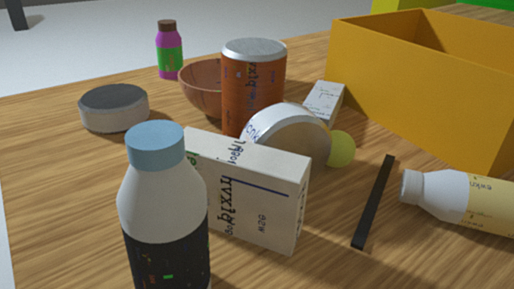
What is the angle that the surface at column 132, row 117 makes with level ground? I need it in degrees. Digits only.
90
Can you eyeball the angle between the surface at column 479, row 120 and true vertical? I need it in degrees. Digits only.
0
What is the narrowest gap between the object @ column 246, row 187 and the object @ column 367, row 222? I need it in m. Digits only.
0.040
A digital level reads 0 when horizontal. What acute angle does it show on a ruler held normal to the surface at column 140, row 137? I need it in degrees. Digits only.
90
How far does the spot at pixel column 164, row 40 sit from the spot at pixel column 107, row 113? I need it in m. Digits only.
0.185
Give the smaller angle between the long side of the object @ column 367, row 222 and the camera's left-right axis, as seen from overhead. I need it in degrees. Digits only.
61
